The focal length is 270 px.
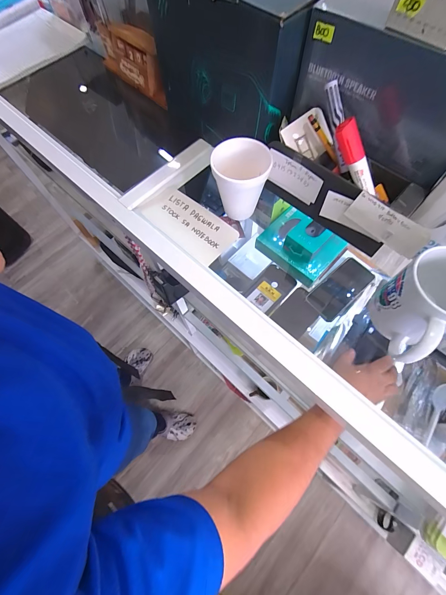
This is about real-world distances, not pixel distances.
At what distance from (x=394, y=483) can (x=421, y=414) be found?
134mm

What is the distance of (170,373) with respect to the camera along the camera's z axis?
1329 millimetres

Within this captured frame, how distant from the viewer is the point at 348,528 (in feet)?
3.65

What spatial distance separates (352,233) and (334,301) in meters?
0.46

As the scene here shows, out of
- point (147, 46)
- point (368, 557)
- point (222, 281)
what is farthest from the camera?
point (368, 557)

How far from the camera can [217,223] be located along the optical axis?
1.380 ft

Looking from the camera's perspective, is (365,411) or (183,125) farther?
(183,125)

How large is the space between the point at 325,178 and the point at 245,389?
831 millimetres

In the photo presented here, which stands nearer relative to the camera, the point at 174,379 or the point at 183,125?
the point at 183,125

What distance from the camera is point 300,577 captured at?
105.2cm

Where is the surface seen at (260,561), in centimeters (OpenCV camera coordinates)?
(14.1, 100.3, 102.9)

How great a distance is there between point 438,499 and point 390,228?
0.949 ft

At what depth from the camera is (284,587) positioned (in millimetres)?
1015

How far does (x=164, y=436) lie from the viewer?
1.21 metres

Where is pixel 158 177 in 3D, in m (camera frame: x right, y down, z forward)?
(-0.107, -0.200, 0.451)

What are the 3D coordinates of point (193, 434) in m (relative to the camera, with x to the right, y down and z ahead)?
(-0.132, 0.621, 1.224)

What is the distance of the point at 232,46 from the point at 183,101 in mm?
138

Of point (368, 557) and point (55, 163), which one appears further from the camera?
point (368, 557)

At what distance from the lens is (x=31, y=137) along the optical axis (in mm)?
481

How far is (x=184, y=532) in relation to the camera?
0.717 ft

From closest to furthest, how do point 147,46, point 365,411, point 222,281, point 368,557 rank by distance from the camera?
point 365,411 < point 222,281 < point 147,46 < point 368,557

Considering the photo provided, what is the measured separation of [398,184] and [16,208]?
2145mm

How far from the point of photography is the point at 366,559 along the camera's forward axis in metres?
1.06
